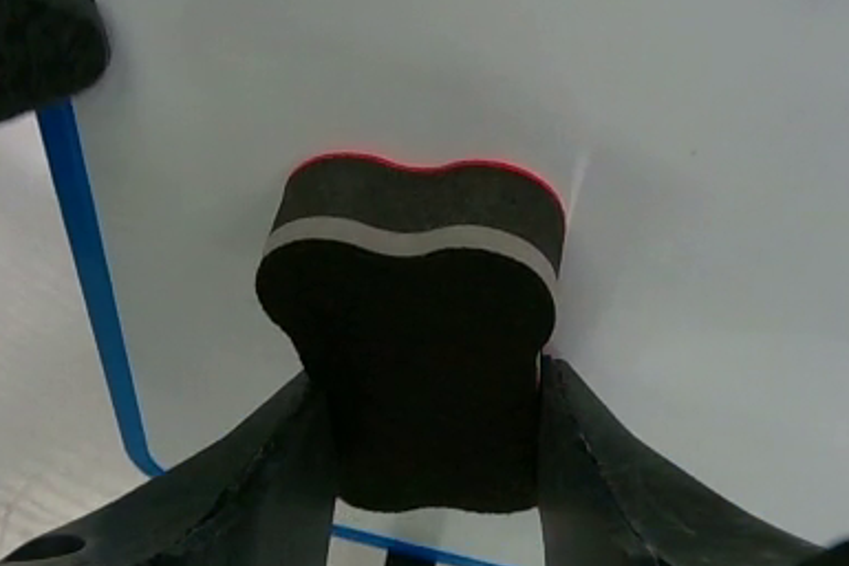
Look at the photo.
the black eraser depth (from camera): 0.122 m
the black eraser width: 0.038 m
